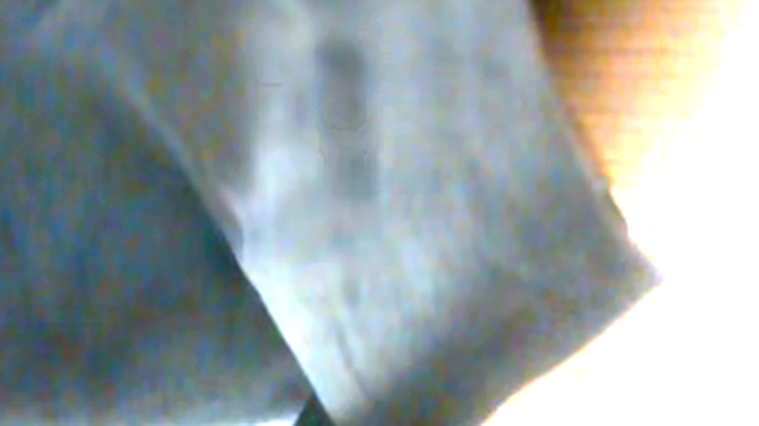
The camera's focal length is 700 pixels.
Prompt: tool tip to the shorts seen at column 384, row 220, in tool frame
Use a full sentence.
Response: Seen from the gripper's frame, the fingertips reach the shorts seen at column 384, row 220 by moving 1 mm right, 22 mm up and 8 mm forward.

